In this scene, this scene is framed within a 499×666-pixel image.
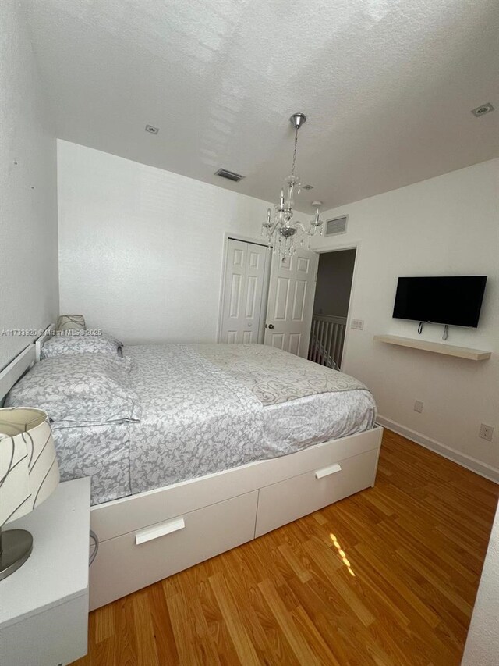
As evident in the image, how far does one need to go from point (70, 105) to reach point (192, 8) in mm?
1313

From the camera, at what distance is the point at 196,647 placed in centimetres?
103

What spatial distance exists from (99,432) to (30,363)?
0.72 metres

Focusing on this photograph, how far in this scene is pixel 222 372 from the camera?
1.88m

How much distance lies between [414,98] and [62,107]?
2522mm

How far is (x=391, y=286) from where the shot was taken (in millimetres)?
2980

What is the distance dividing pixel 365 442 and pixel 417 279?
179 cm

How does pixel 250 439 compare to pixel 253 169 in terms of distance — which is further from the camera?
pixel 253 169

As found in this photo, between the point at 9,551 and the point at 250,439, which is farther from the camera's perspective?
the point at 250,439

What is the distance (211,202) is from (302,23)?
6.91 ft

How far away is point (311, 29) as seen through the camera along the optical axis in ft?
4.23

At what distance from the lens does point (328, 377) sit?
6.43 feet

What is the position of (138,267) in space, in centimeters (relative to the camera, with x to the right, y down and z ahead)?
(-126, -74, 294)

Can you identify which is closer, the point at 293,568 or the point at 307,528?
the point at 293,568

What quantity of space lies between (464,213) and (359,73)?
5.45 ft

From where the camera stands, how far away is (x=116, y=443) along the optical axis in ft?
3.60

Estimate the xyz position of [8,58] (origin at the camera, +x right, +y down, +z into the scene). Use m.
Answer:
(-1.04, -1.17, 1.11)

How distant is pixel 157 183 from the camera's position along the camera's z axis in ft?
9.55

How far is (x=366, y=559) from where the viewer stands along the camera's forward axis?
56.9 inches

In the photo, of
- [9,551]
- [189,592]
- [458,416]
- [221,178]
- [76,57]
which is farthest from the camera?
[221,178]

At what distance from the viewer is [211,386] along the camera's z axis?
1573 mm

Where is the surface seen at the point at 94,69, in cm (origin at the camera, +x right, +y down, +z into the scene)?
(-97, -165, 163)

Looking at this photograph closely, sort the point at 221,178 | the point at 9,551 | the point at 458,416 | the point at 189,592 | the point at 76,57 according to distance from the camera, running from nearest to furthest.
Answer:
the point at 9,551 → the point at 189,592 → the point at 76,57 → the point at 458,416 → the point at 221,178
